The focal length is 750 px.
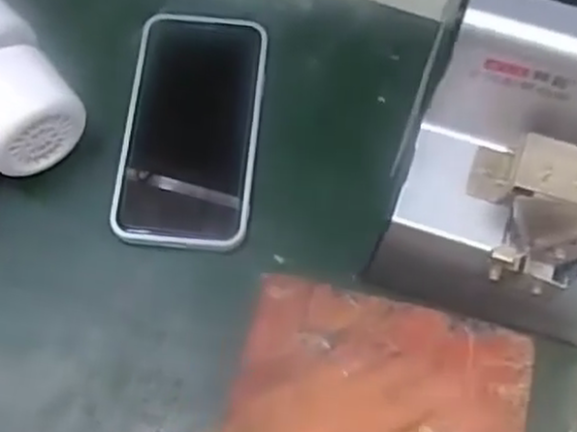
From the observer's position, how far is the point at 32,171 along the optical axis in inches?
16.07

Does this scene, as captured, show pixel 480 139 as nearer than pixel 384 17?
Yes

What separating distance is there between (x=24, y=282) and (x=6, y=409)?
0.221 feet

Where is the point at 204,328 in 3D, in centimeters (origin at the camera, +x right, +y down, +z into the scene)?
(-4.5, 6.0, 39.1)

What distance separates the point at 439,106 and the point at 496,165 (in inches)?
1.45

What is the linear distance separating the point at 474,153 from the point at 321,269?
106 millimetres

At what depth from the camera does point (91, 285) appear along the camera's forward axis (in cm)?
39.1

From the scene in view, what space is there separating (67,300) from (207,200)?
92mm

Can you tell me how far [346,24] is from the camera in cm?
47.2

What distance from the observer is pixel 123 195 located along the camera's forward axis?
410 mm

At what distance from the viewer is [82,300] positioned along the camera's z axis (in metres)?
0.389

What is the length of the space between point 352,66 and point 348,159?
61 mm

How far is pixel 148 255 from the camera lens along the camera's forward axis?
0.398 m

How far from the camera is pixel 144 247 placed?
40.0cm

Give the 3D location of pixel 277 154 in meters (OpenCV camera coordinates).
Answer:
(-0.007, -0.036, 0.444)

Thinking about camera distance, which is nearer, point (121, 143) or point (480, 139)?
point (480, 139)

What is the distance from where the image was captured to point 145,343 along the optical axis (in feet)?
1.257

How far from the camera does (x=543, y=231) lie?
1.074 feet

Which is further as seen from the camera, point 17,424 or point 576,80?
point 17,424

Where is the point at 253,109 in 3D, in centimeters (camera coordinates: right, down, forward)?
(-2.1, -6.0, 43.0)

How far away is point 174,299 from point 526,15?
0.213 m

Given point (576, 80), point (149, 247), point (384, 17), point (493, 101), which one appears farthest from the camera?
point (384, 17)

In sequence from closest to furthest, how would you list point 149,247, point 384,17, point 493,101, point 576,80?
point 576,80
point 493,101
point 149,247
point 384,17
